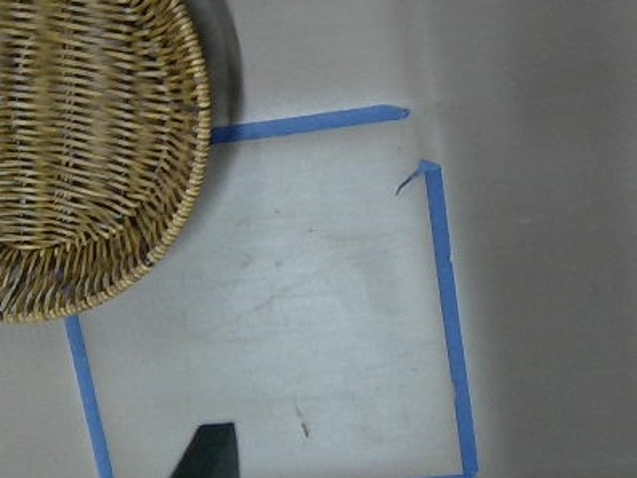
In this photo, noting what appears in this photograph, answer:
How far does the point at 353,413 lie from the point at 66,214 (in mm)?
215

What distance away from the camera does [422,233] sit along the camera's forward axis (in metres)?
0.443

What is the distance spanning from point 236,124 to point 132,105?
61 mm

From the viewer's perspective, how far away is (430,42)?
414 millimetres

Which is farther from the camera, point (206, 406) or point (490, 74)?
point (206, 406)

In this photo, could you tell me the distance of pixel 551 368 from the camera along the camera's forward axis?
17.71 inches

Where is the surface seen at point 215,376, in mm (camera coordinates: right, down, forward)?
(-64, 87, 491)

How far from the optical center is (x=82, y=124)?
1.503ft

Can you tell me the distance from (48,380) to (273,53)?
26.0cm

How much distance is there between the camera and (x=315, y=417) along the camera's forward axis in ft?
1.594

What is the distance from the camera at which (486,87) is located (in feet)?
1.361

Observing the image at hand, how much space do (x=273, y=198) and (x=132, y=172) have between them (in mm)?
85

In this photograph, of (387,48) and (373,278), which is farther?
(373,278)

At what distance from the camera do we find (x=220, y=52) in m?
0.437

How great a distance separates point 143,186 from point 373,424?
0.670ft

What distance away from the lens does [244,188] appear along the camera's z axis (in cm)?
45.5

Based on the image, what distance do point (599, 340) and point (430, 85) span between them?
183mm

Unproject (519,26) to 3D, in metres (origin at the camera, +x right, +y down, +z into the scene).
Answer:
(0.111, -0.118, 0.403)

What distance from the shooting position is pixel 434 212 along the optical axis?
17.27 inches

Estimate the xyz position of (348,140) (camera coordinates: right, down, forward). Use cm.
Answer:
(1.8, -5.8, 43.7)

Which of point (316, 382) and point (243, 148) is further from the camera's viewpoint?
point (316, 382)

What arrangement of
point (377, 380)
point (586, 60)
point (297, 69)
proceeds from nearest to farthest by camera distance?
point (586, 60) < point (297, 69) < point (377, 380)

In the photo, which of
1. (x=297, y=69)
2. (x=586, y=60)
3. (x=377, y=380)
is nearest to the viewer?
(x=586, y=60)
